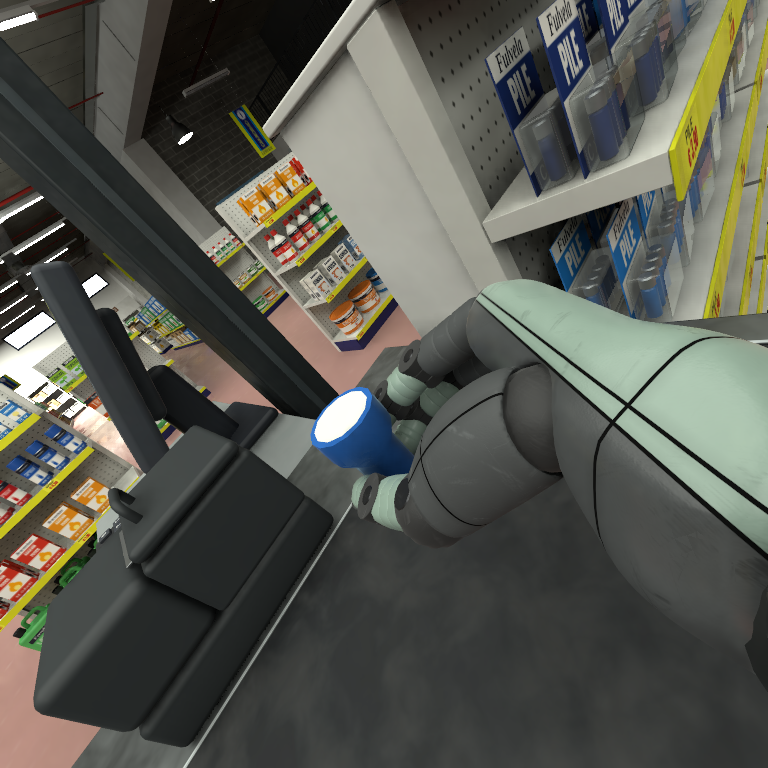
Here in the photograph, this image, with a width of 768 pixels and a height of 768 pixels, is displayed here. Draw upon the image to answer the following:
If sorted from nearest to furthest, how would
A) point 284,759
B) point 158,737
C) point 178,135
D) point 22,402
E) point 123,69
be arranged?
point 284,759 < point 158,737 < point 22,402 < point 123,69 < point 178,135

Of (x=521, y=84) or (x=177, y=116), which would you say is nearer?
(x=521, y=84)

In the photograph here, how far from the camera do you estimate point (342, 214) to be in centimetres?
47.6

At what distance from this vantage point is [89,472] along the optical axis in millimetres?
2400

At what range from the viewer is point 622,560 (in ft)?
0.219

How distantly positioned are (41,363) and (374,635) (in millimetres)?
5518

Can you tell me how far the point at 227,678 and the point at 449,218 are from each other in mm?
494

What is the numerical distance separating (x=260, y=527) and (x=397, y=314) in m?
2.802

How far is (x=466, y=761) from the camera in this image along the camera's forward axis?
199 millimetres

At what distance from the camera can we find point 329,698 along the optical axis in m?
0.266

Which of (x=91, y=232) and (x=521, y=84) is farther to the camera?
(x=91, y=232)

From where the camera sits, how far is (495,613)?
241 millimetres

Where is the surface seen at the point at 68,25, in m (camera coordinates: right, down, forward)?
(-5.696, -6.472, 6.432)

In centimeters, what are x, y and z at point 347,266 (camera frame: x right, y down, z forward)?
(-28.7, -92.4, 280.2)

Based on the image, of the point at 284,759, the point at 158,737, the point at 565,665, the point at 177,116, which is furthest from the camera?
the point at 177,116

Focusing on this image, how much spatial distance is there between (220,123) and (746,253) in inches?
565.78

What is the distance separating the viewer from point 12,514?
193.7cm

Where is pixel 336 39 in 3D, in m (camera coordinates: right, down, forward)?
(-0.041, -0.298, 0.308)

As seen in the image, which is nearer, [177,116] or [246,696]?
[246,696]

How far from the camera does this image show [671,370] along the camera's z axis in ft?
0.211

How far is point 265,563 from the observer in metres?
0.342

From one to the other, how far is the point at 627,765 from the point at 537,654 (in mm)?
54

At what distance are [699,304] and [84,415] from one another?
20.820 metres
